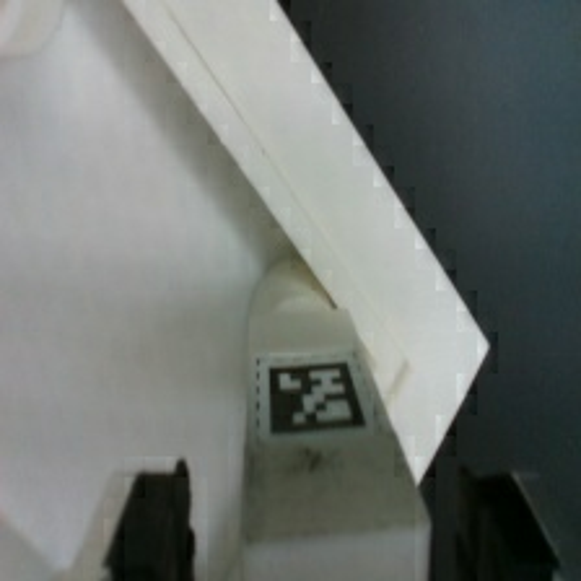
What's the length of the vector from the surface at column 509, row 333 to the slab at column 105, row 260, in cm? Close to 16.2 centimeters.
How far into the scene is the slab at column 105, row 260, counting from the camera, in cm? It's 14.9 centimeters away.
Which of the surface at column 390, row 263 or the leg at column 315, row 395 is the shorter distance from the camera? The leg at column 315, row 395, by the look of it.
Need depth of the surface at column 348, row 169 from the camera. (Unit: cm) Looks like 12.6 centimeters.
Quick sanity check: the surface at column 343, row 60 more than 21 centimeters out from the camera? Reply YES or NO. NO
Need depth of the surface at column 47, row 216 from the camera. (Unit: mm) The depth is 144 millimeters.
